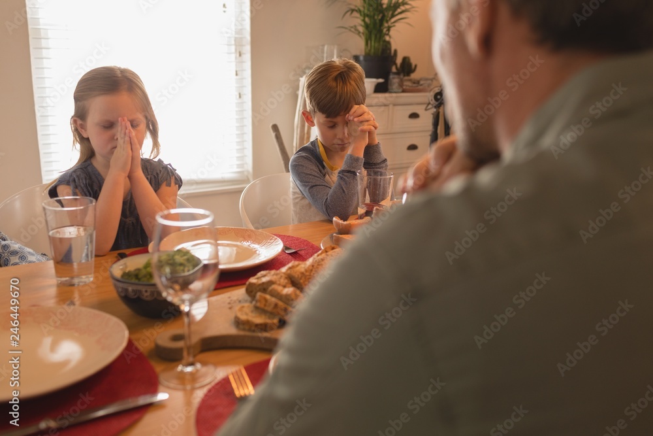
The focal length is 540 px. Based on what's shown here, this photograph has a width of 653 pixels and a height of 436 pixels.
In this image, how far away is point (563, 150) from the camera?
17.4 inches

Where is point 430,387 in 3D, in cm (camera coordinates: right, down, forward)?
(8, 14, 43)

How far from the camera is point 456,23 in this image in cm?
57

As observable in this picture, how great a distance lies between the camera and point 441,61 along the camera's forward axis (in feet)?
2.06

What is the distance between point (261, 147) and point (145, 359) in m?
2.94

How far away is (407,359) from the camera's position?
43 centimetres

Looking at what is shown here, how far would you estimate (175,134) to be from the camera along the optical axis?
11.2ft

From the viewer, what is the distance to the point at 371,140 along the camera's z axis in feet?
7.47

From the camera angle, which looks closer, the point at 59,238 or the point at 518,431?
the point at 518,431

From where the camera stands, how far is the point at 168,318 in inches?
41.0

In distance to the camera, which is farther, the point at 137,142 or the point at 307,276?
the point at 137,142

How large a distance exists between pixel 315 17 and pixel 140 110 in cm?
218

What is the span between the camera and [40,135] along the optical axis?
2998mm

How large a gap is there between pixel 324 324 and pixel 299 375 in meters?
0.05

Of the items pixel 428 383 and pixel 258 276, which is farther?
pixel 258 276

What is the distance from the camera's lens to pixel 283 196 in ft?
7.75

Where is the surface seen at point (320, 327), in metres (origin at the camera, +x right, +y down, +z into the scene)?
(0.00, 0.09, 0.45)

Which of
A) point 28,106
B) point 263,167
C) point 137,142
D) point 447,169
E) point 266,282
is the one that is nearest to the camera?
point 447,169

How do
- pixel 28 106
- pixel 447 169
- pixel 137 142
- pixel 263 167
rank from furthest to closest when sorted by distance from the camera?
pixel 263 167
pixel 28 106
pixel 137 142
pixel 447 169

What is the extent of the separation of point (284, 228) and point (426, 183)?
0.83 metres

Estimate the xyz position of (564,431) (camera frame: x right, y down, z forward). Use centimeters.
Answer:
(21, 19, 47)

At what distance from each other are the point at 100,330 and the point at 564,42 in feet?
2.74

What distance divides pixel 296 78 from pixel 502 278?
3.48 meters
